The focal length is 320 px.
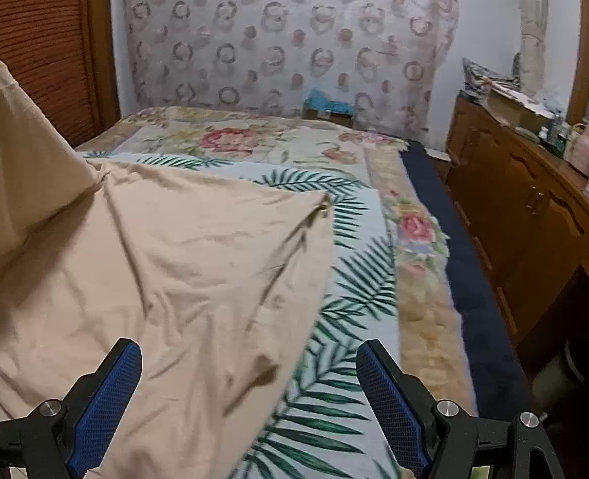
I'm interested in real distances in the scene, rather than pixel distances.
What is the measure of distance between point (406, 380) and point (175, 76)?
240.5 cm

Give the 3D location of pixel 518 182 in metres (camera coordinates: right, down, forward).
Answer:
(1.065, -0.282, 1.268)

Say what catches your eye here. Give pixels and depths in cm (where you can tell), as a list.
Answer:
- slatted wooden door [30, 28]: 67.3 cm
- palm-leaf cover [343, 279]
- peach shirt [158, 269]

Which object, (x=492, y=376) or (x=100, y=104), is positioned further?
(x=100, y=104)

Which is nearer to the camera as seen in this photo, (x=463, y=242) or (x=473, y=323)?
(x=473, y=323)

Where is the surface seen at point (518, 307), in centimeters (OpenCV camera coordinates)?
(100.9, 26.8, 119.2)

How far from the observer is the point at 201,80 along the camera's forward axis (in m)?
2.02

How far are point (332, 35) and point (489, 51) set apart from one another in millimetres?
1093

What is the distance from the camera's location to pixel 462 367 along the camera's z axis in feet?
2.03

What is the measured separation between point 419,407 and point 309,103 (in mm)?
2161

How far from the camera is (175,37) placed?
1826 millimetres

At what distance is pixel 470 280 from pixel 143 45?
7.743 ft

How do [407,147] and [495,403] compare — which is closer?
[495,403]

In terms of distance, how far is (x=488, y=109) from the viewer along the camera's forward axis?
154.3 centimetres

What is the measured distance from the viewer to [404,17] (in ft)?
5.39

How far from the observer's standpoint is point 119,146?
1.18m

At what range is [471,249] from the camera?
0.95 meters

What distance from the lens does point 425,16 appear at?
1.61 metres
